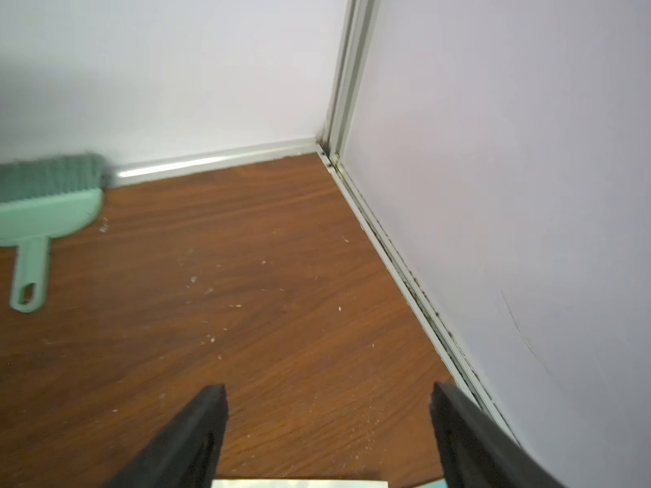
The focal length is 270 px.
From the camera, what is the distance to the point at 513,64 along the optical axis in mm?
219

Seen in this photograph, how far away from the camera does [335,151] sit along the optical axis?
479mm

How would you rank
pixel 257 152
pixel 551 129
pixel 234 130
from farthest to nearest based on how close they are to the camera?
1. pixel 257 152
2. pixel 234 130
3. pixel 551 129

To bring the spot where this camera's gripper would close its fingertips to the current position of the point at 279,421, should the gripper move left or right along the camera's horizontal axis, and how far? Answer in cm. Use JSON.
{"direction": "left", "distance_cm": 4.1}

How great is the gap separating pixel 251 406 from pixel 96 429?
0.125 meters

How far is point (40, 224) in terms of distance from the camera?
0.998 feet

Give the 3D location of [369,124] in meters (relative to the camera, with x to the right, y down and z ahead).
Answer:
(0.064, -0.163, 0.401)

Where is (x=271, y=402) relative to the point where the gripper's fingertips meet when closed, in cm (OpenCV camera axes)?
(-4.9, 8.7, 16.0)

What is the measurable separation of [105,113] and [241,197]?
0.595ft

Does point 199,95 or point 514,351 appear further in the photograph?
point 199,95

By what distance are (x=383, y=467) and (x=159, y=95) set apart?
0.445 meters

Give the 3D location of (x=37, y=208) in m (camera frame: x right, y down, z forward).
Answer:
(-0.334, -0.038, 0.309)

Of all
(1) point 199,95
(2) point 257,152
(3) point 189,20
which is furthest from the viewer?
(2) point 257,152

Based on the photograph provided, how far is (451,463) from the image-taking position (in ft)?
0.272

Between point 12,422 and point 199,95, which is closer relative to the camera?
point 12,422

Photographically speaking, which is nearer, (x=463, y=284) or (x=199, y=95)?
(x=463, y=284)

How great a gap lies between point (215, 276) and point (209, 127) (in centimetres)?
20.5

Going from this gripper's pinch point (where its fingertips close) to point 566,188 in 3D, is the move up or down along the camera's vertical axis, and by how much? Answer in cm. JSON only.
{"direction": "up", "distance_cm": 8.9}

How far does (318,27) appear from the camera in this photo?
35.5 cm

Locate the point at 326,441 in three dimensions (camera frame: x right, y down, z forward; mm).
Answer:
(1, 166, 245)

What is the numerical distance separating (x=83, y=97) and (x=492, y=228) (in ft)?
1.492

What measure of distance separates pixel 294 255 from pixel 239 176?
0.165 meters

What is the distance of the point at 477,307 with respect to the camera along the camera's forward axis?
296mm

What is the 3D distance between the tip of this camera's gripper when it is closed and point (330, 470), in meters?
0.189

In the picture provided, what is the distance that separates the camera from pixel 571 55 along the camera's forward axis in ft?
0.610

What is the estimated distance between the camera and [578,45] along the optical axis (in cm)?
18.1

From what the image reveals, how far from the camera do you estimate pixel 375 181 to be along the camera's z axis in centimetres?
41.1
